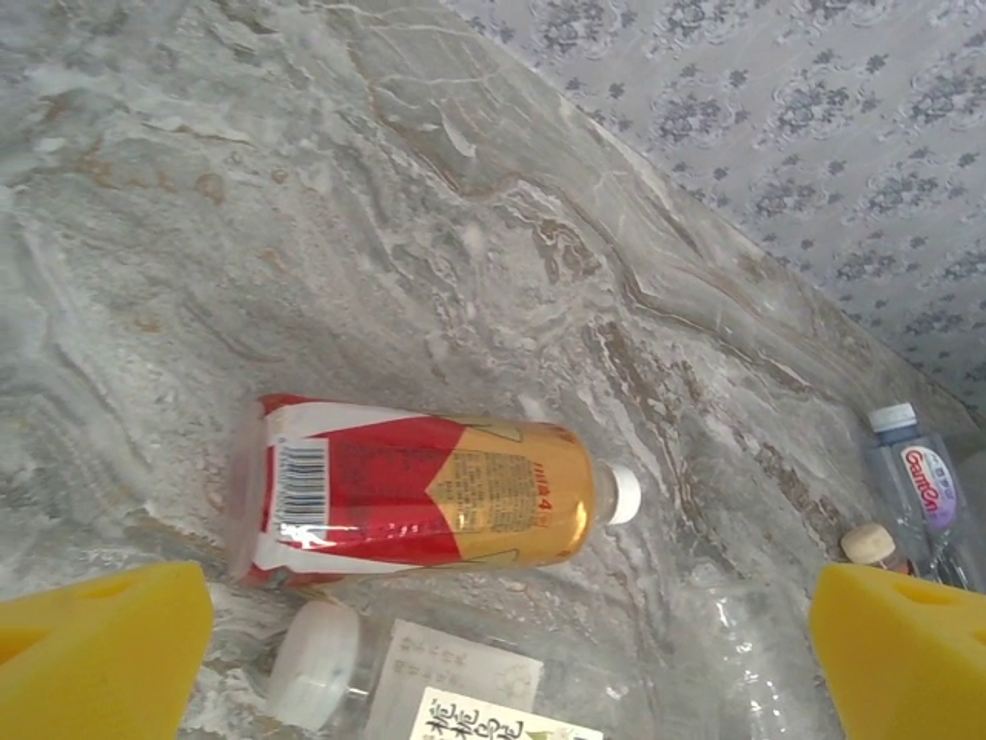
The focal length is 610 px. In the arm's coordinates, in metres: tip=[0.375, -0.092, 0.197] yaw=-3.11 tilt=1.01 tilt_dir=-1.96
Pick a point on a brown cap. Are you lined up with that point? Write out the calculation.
Brown cap: at (871, 543)
Going straight down, the gripper lands at: (254, 627)
Gap right in the image ~ 0.404 m
Gap up in the image ~ 0.061 m
Image right, in the arm's axes = (cos(yaw), sin(yaw)) = (cos(-3.11), sin(-3.11)) = (-1.000, -0.032)
Image up, in the arm's axes = (-sin(yaw), cos(yaw)) = (0.032, -1.000)
Move = gap right * image right + gap up * image up = 0.404 * (-1.000, -0.032) + 0.061 * (0.032, -1.000) = (-0.402, -0.074) m
Target = tip + move = (0.375, -0.092) + (-0.402, -0.074) = (-0.027, -0.166) m
Length of the move = sqrt((-0.402)**2 + (-0.074)**2) = 0.409 m
Lined up (within 0.02 m)? 0.409 >= 0.02, so no
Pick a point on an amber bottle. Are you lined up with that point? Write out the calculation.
Amber bottle: at (424, 501)
Going straight down, the gripper lands at: (254, 627)
Gap right in the image ~ 0.036 m
Gap up in the image ~ 0.040 m
Image right, in the arm's axes = (cos(yaw), sin(yaw)) = (cos(-3.11), sin(-3.11)) = (-1.000, -0.032)
Image up, in the arm's axes = (-sin(yaw), cos(yaw)) = (0.032, -1.000)
Move = gap right * image right + gap up * image up = 0.036 * (-1.000, -0.032) + 0.040 * (0.032, -1.000) = (-0.035, -0.041) m
Target = tip + move = (0.375, -0.092) + (-0.035, -0.041) = (0.340, -0.133) m
Length of the move = sqrt((-0.035)**2 + (-0.041)**2) = 0.054 m
Lined up (within 0.02 m)? 0.054 >= 0.02, so no
